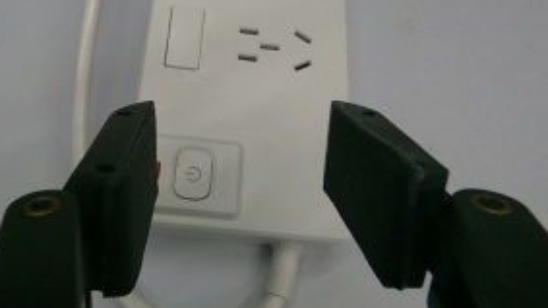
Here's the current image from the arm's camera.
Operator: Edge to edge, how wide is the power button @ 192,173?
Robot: 13 mm
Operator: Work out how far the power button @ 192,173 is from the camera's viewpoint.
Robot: 152 mm
